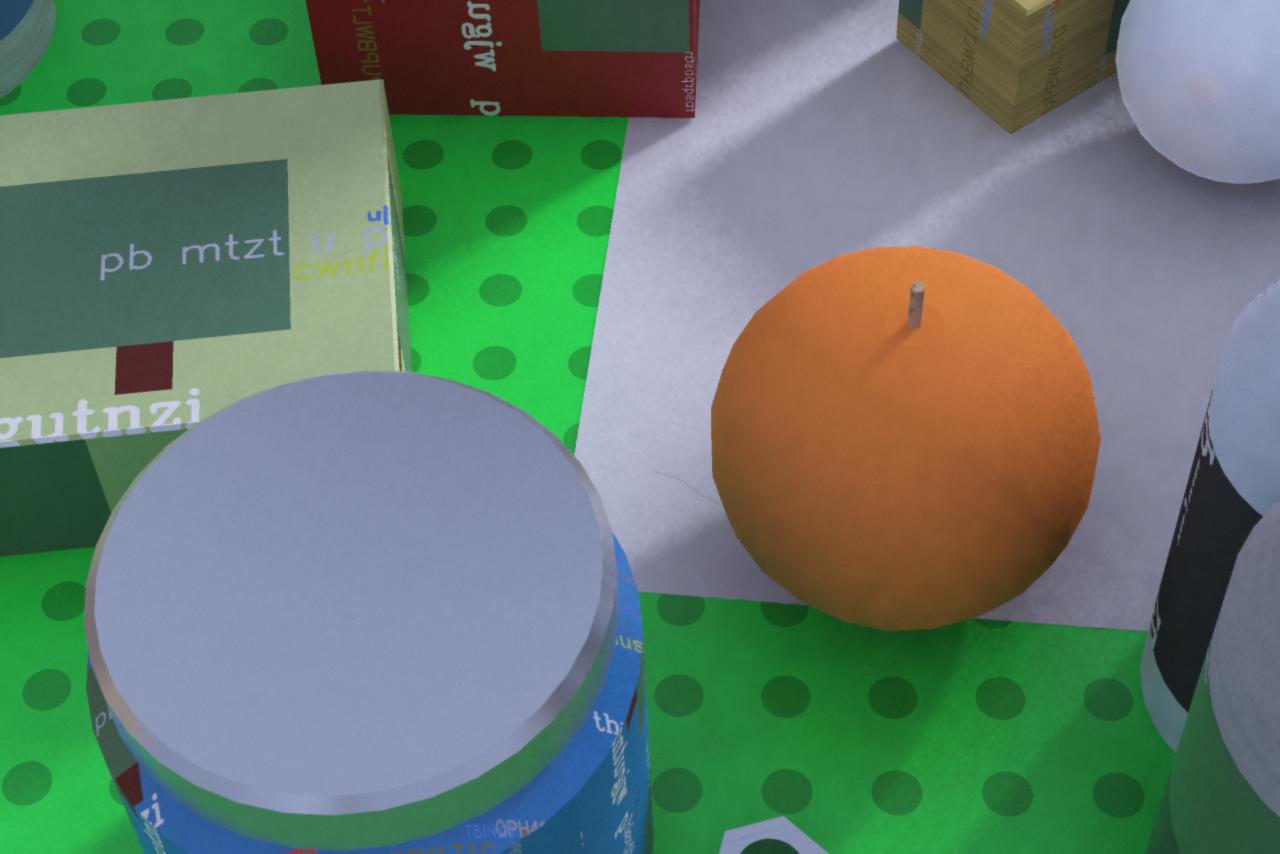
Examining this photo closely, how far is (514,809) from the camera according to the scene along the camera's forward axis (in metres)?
0.352

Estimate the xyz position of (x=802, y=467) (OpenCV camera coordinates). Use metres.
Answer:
(0.029, 0.007, 0.419)

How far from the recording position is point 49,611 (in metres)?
0.471

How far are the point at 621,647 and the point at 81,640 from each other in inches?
5.75

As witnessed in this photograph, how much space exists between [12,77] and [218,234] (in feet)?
0.361

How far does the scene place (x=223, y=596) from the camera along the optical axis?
14.05 inches

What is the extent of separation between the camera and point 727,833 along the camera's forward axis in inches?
16.75

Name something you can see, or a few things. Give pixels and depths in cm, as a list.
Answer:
- jar (369,633): 35.2 cm

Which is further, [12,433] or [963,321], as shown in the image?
[12,433]

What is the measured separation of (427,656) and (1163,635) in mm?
152

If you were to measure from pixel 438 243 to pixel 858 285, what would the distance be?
13.1 centimetres

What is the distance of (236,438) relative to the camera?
1.231 feet

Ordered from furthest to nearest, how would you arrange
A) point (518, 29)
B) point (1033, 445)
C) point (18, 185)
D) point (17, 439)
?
point (518, 29) → point (18, 185) → point (17, 439) → point (1033, 445)

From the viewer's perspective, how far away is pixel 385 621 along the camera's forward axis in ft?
1.159

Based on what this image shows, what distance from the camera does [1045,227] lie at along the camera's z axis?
526 mm

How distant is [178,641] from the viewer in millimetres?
352

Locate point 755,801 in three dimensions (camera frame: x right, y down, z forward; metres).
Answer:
(0.022, 0.070, 0.441)

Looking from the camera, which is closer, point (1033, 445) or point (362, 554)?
point (362, 554)
